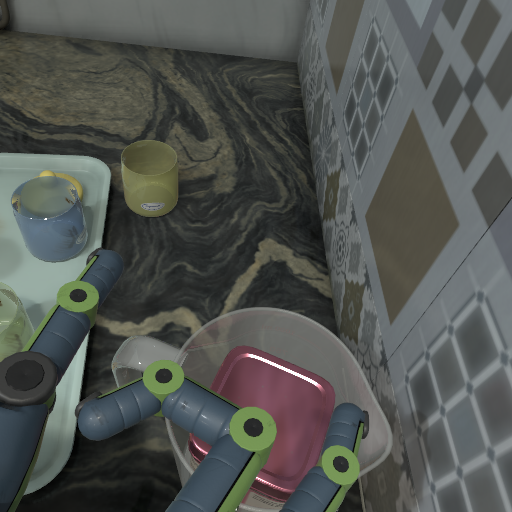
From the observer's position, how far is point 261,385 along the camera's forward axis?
0.978 feet

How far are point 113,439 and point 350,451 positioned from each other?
0.27 meters

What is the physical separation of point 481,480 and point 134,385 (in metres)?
0.18

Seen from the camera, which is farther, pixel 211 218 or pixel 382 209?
pixel 211 218

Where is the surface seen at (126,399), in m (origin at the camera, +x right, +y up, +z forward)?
(-0.044, -0.048, 0.158)

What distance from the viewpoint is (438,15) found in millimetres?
300

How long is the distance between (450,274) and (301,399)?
0.12m

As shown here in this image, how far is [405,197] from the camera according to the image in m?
0.33

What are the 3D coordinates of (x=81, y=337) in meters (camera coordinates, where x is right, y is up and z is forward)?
(-0.071, -0.033, 0.191)

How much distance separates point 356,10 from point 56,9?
493 mm

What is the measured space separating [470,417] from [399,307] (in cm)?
10.3

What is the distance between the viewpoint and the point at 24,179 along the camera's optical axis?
54.2 cm

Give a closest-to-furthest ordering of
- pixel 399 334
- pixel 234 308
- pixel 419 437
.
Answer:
pixel 419 437
pixel 399 334
pixel 234 308

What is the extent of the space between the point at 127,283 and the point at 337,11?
39.6cm

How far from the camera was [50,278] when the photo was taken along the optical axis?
0.46m

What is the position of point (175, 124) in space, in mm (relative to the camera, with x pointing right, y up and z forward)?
(-111, 181, 647)

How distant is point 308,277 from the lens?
510 mm

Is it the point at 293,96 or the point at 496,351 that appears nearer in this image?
the point at 496,351

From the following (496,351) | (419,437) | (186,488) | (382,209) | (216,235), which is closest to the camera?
(186,488)

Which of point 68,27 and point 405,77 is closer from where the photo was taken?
point 405,77

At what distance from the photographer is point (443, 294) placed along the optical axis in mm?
273

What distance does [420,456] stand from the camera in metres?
0.29

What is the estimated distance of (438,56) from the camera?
297 mm
